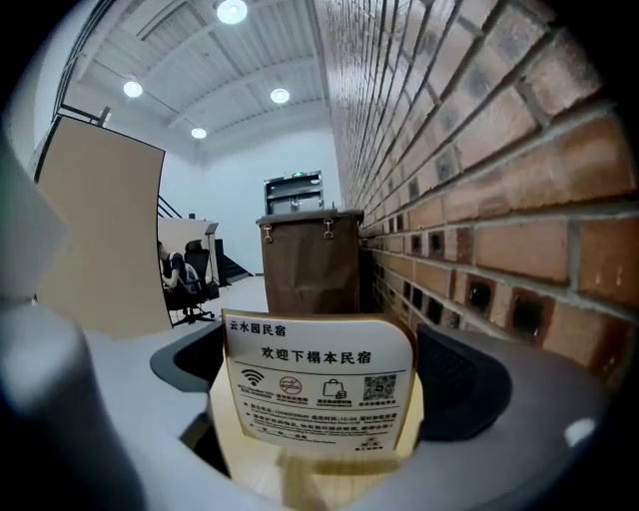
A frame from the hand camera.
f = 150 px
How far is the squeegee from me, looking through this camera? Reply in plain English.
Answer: The camera can't see the squeegee from here.
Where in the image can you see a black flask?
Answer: I don't see any black flask in this image.
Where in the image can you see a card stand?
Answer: <318, 384>
